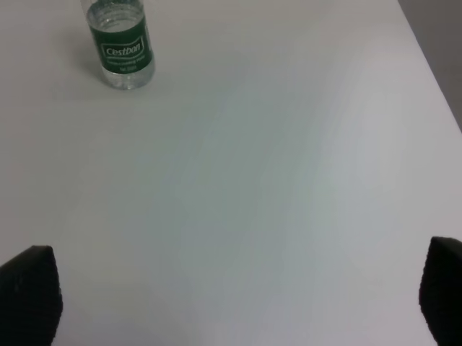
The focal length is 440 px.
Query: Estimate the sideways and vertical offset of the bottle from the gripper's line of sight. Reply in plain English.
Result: That's 0.102 meters left and 0.044 meters up.
